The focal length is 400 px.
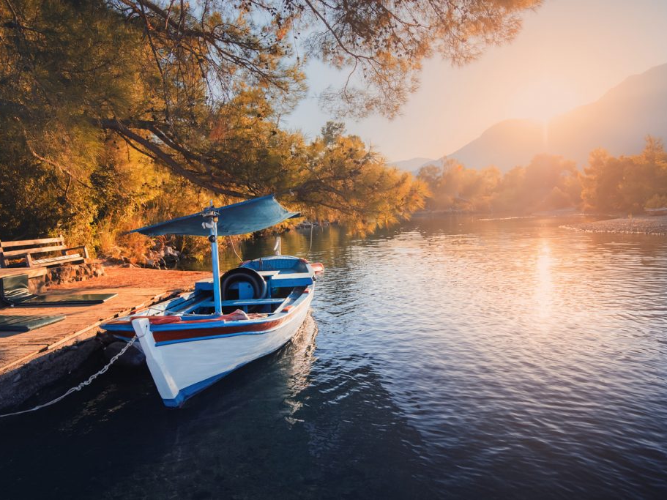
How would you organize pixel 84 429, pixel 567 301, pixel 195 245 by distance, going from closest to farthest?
1. pixel 84 429
2. pixel 567 301
3. pixel 195 245

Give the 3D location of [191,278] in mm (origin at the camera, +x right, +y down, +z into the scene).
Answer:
(-6264, 1258, 17435)

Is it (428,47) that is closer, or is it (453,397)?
(453,397)

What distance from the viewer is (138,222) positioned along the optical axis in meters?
24.6

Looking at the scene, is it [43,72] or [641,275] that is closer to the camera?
[43,72]

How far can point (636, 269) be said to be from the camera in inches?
739

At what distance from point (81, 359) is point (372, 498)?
7.14 metres

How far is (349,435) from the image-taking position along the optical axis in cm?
632

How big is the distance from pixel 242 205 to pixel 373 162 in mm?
5600

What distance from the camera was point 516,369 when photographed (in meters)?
8.60

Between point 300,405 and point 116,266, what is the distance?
1719cm

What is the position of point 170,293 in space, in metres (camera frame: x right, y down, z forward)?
(-5.50, 1.45, 13.31)

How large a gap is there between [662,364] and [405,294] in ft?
29.4

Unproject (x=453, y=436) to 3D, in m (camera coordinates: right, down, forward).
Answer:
(1.86, 2.90, 6.18)

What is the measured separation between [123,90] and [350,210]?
284 inches

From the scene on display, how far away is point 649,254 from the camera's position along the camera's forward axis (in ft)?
74.2

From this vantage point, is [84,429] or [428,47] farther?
[428,47]

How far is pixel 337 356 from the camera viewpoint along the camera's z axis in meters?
9.99

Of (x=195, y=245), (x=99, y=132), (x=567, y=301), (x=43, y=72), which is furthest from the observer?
(x=195, y=245)

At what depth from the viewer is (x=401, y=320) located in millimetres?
12805

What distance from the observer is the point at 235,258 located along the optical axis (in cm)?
3073

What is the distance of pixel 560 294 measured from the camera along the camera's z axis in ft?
49.5

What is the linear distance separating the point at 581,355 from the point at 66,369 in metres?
11.3
